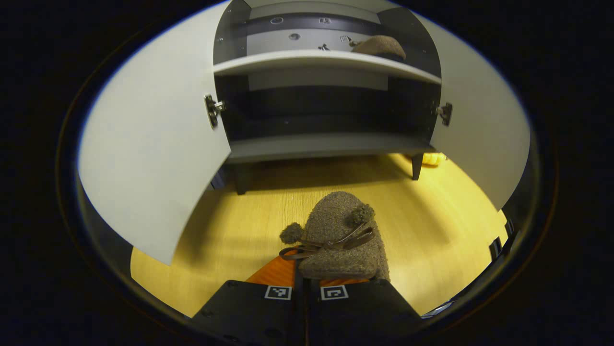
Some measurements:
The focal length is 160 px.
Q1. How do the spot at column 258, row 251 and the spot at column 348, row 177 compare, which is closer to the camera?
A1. spot at column 258, row 251

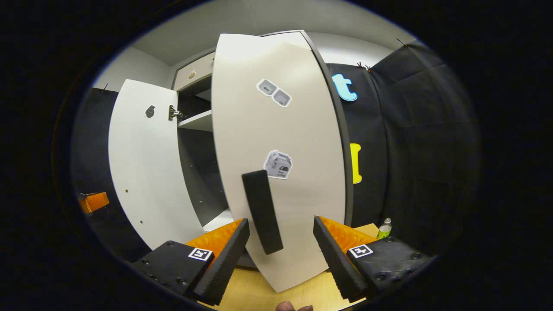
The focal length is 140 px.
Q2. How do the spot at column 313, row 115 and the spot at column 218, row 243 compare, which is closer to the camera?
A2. spot at column 218, row 243

